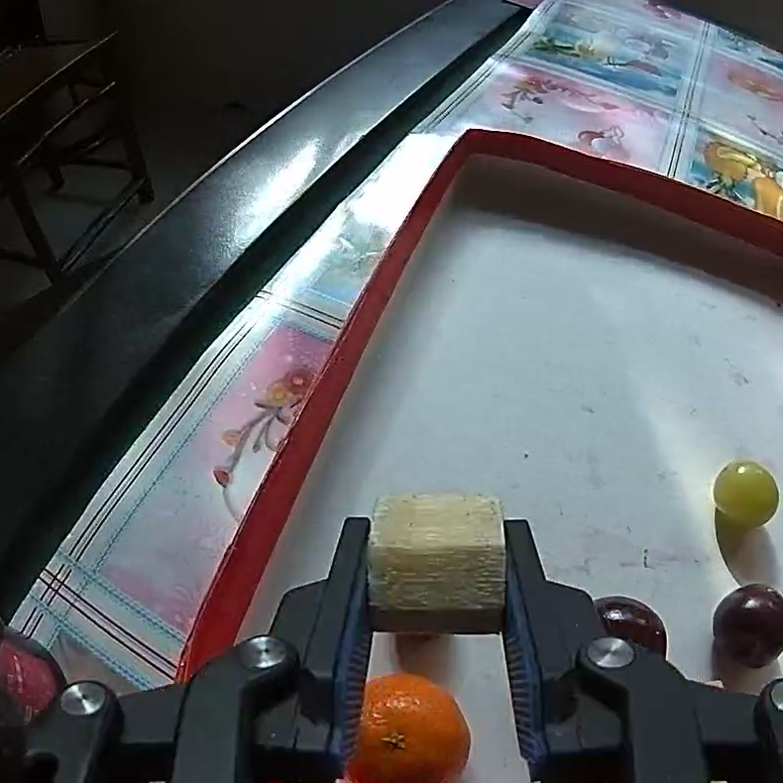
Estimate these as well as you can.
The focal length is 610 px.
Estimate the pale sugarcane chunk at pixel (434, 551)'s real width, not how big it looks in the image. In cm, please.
2 centimetres
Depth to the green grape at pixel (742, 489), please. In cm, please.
19 centimetres
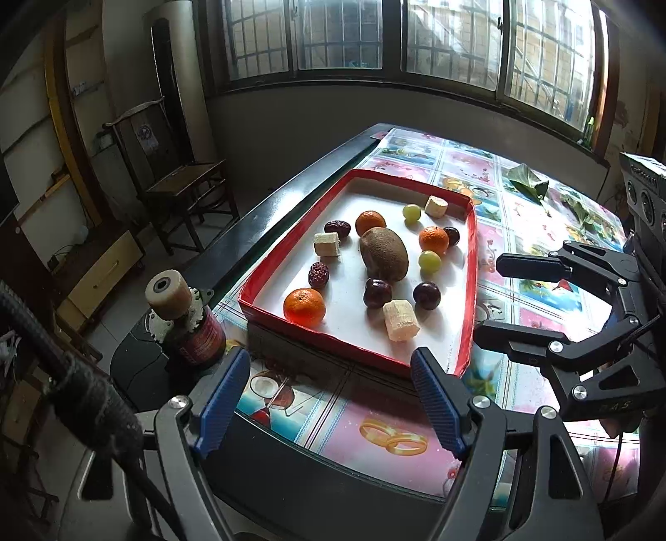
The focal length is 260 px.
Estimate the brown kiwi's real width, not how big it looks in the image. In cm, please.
4 centimetres
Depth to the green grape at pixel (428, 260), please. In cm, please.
25 centimetres
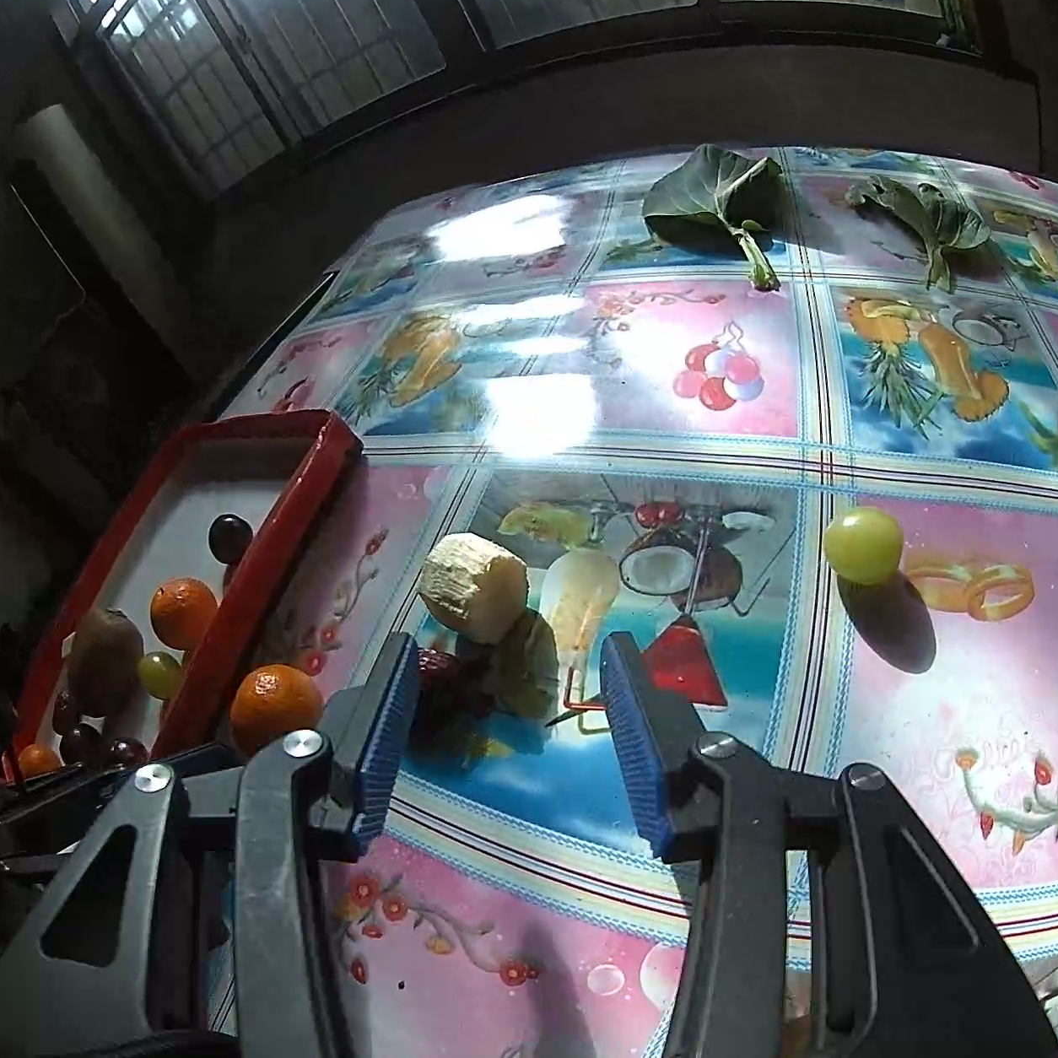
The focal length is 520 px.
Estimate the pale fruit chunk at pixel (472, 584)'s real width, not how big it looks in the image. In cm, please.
3 centimetres
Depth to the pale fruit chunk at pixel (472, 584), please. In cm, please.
15 centimetres
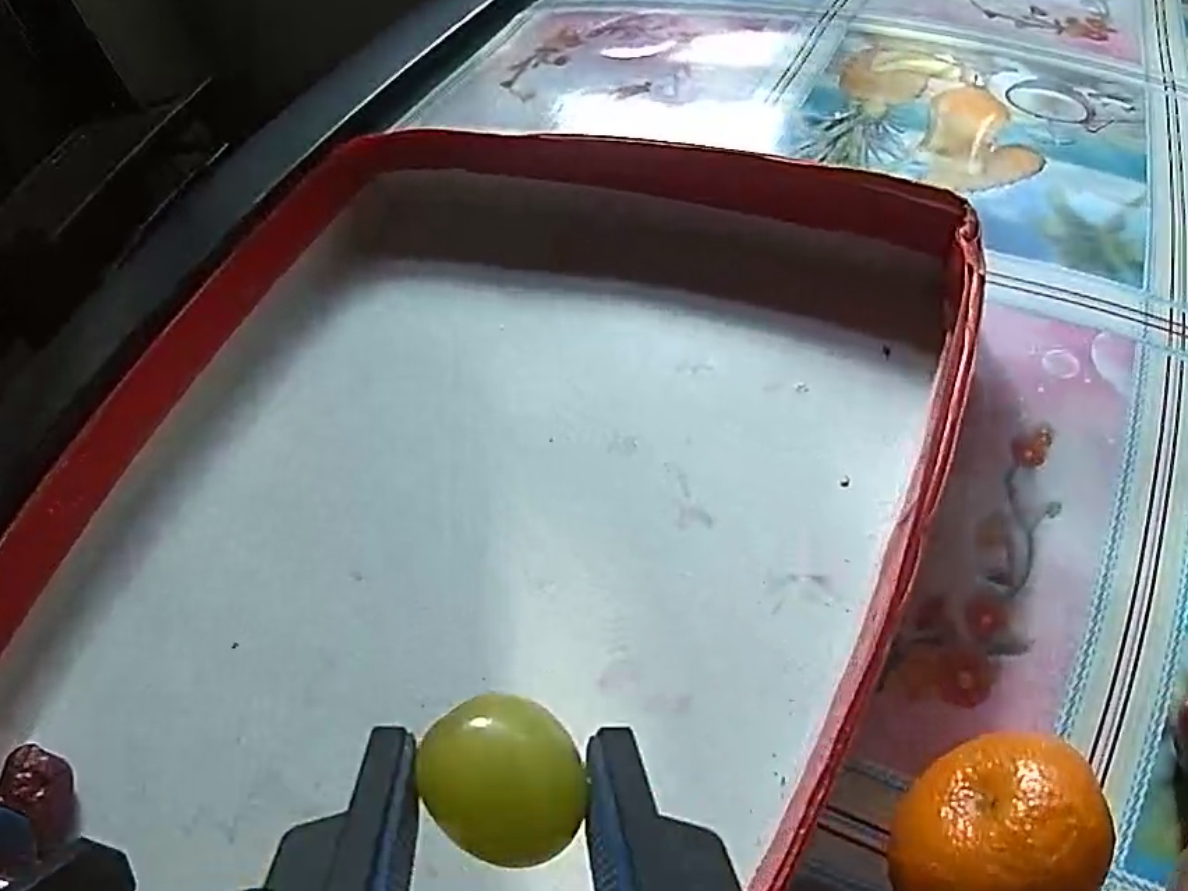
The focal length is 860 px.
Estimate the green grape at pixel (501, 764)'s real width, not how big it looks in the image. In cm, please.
2 centimetres
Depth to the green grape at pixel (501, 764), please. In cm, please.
11 centimetres
